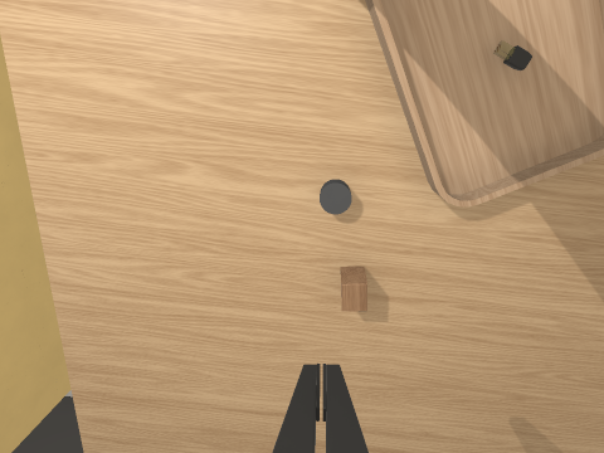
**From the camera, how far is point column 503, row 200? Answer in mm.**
366 millimeters

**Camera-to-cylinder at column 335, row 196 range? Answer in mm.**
363 millimeters

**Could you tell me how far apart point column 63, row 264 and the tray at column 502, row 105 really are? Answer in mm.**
575 millimeters

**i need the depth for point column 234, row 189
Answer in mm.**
395 millimeters

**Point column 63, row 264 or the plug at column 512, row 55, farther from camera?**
point column 63, row 264

